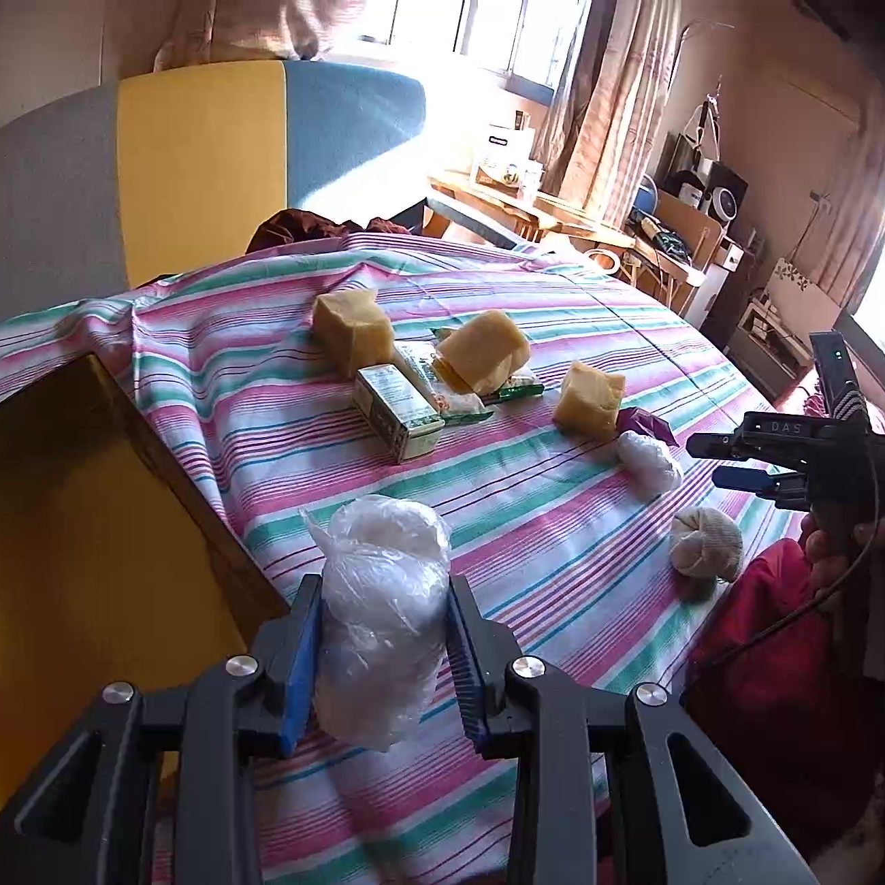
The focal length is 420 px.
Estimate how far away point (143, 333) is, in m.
0.330
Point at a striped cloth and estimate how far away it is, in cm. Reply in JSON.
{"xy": [560, 551], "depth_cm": 25.6}
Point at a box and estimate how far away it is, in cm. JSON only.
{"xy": [409, 425], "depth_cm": 26.6}
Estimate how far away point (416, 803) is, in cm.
15.0
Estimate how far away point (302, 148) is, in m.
0.721
